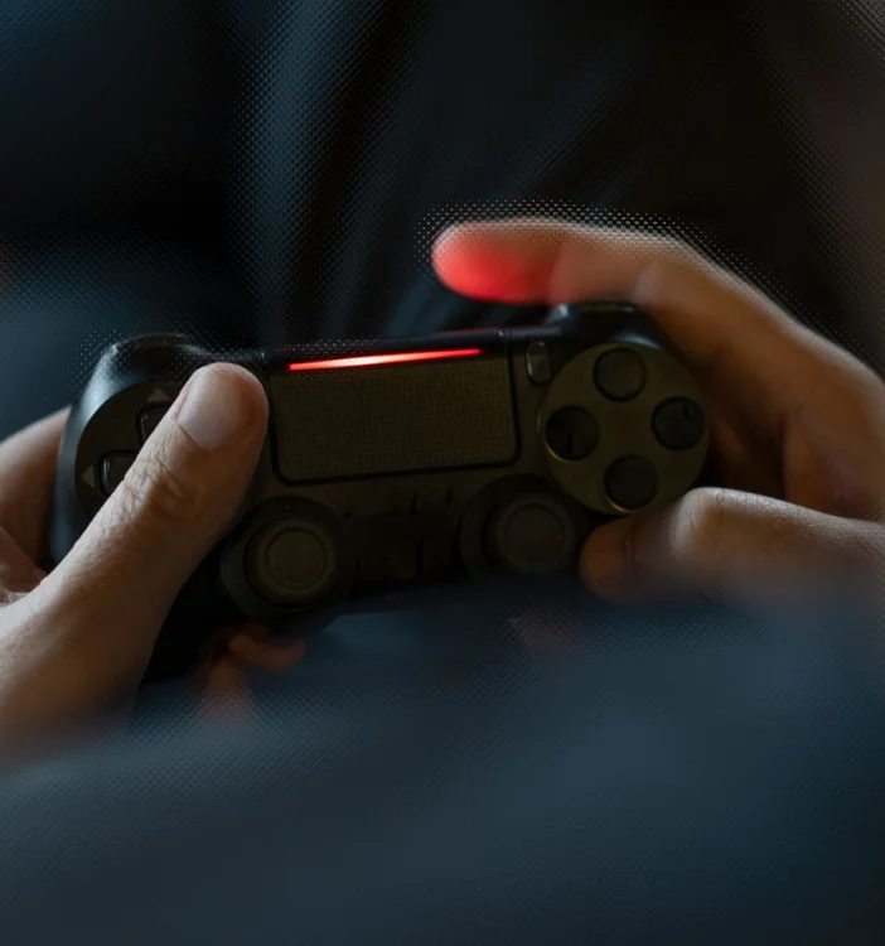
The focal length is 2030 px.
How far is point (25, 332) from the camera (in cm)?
52.1
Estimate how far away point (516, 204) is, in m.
0.528
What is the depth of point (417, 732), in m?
0.427
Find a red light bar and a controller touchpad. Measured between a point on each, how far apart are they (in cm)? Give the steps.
Red light bar: at (385, 358), depth ≈ 44.9 cm
Controller touchpad: at (392, 419), depth ≈ 44.6 cm
Offset in the image plane ≈ 1.4 cm
Depth offset = 44.9 − 44.6 = 0.3 cm
Distance = √(offset in the image plane² + depth offset²) = √(1.4² + 0.3²) = 1.4 cm
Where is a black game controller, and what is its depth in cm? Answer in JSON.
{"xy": [404, 464], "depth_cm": 44.7}
